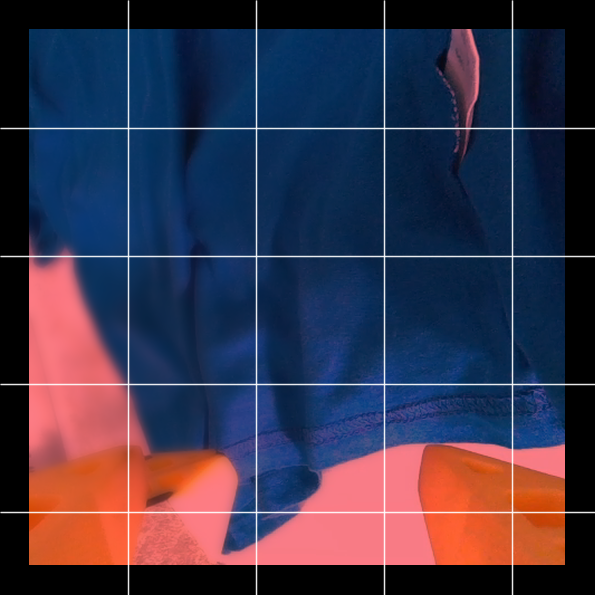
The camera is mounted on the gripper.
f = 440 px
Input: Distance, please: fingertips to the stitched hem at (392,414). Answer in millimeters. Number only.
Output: 85
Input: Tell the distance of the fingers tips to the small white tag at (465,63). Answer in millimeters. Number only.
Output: 113
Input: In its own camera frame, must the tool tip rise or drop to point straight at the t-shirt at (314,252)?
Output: up
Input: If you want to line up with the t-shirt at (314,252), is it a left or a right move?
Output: right
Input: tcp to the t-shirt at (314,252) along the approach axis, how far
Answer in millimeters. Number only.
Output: 98
